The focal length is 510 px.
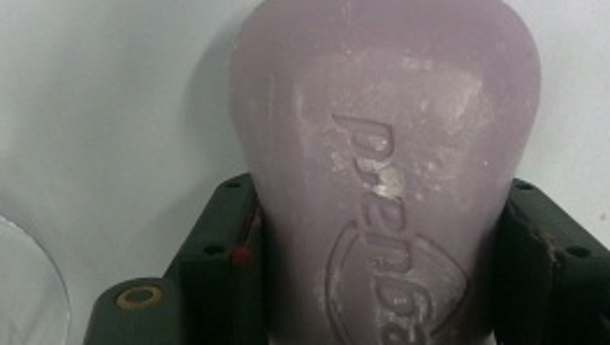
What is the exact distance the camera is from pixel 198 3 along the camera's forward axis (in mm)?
103

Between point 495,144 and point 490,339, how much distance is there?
0.112ft

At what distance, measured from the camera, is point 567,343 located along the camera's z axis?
71mm

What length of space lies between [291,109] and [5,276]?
80mm

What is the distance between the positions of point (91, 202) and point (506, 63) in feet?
0.285

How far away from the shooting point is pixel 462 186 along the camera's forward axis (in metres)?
0.076

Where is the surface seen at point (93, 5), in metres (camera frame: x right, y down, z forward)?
(-0.042, -0.033, 0.103)

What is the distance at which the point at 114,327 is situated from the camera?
0.210 feet

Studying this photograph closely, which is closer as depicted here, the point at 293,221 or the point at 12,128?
the point at 293,221

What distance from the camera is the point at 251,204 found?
8.7cm

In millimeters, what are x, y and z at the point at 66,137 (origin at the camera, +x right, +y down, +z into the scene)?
(-50, -7, 108)

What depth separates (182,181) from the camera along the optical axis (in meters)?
0.109

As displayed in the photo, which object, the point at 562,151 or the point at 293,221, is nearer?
the point at 293,221

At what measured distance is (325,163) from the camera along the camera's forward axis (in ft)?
0.251

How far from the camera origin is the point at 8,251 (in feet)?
0.366

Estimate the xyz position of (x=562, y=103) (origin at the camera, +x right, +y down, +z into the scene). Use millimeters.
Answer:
(55, -15, 106)

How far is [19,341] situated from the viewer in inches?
4.54

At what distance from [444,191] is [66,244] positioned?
83 millimetres

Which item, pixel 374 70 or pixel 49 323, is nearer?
pixel 374 70

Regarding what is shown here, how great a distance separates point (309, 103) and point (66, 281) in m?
0.074
